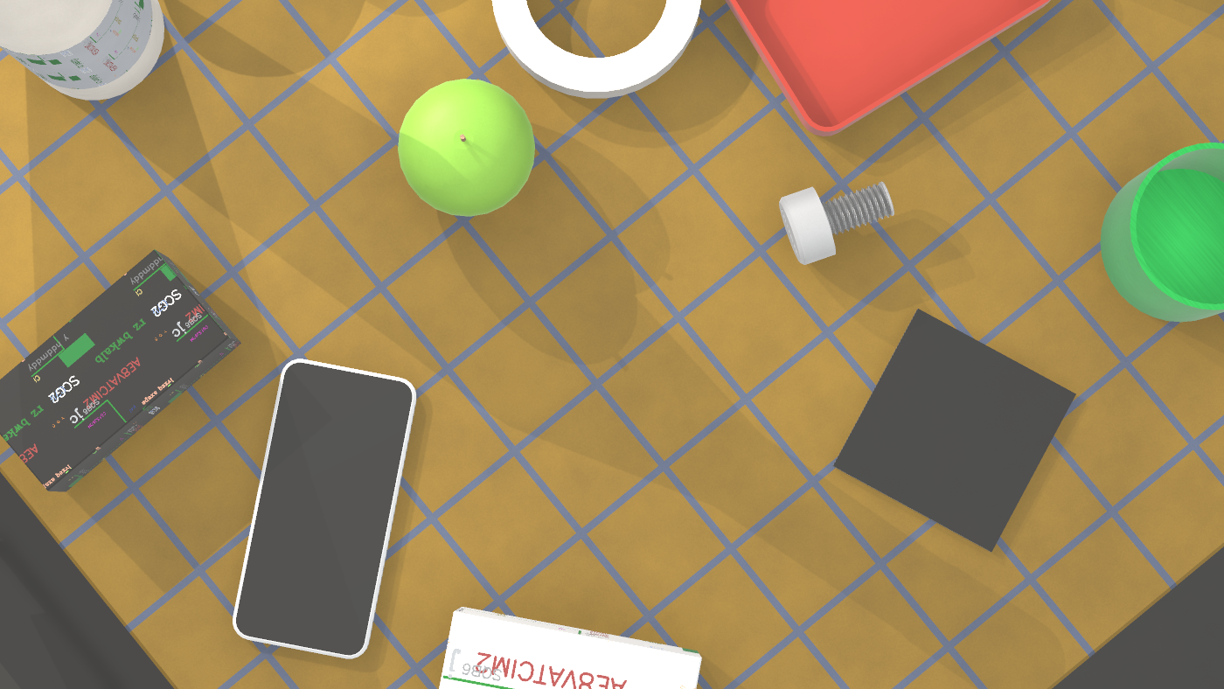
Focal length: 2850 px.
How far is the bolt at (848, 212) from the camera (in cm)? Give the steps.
Actual span ~ 6.0 cm
Endpoints: (787, 233), (890, 198)
Span in pixels = sqrt((890 - 787)**2 + (233 - 198)**2) = 109 px
Depth = focal length * actual span / span in pixels = 2850 * 6.0 / 109 = 156.9 cm
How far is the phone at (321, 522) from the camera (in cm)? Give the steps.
Actual span ~ 15.1 cm
Endpoints: (297, 649), (352, 368)
Span in pixels = sqrt((352 - 297)**2 + (649 - 368)**2) = 286 px
Depth = focal length * actual span / span in pixels = 2850 * 15.1 / 286 = 150.5 cm
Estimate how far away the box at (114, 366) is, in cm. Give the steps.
Actual span ~ 12.5 cm
Endpoints: (15, 451), (199, 294)
Span in pixels = sqrt((199 - 15)**2 + (451 - 294)**2) = 242 px
Depth = focal length * actual span / span in pixels = 2850 * 12.5 / 242 = 147.2 cm
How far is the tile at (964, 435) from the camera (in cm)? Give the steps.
Actual span ~ 9.5 cm
Endpoints: (875, 387), (1033, 472)
Span in pixels = sqrt((1033 - 875)**2 + (472 - 387)**2) = 179 px
Depth = focal length * actual span / span in pixels = 2850 * 9.5 / 179 = 151.3 cm
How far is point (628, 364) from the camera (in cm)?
152.5
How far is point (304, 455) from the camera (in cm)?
151.4
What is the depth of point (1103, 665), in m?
2.174
